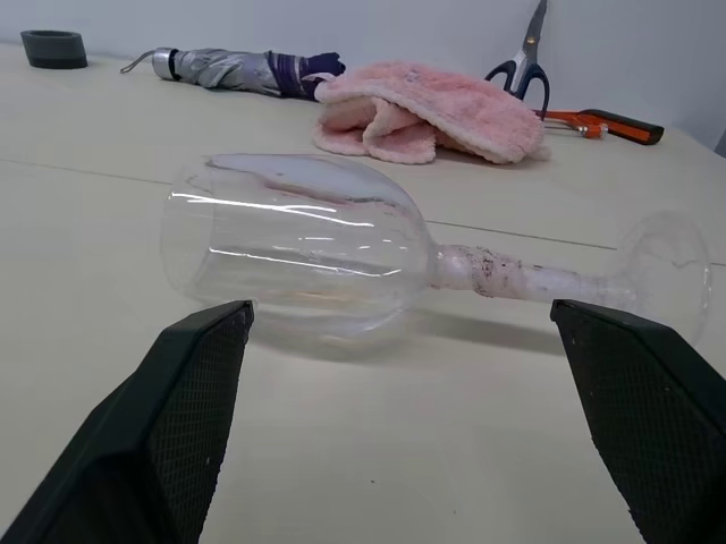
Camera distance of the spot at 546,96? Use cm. around 54.8 centimetres
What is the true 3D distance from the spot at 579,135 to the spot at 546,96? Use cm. around 6.6 centimetres
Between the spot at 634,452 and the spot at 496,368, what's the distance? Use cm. around 10.2 centimetres
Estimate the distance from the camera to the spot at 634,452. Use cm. around 7.2 centimetres
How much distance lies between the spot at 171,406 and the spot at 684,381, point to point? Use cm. around 7.4 centimetres
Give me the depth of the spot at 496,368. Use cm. around 17.4 centimetres
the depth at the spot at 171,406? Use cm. around 6.2 centimetres
